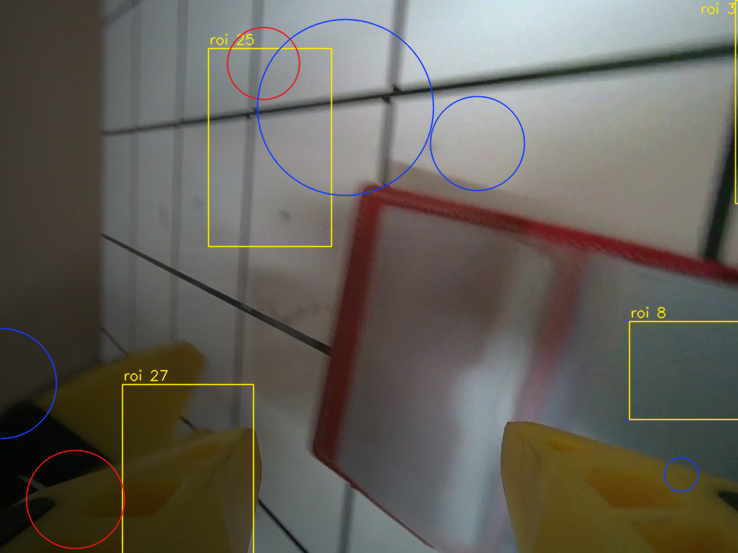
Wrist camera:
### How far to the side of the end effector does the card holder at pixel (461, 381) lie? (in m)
0.027 m to the right.

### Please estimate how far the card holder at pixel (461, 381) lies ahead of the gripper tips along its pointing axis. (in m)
Roughly 0.045 m.

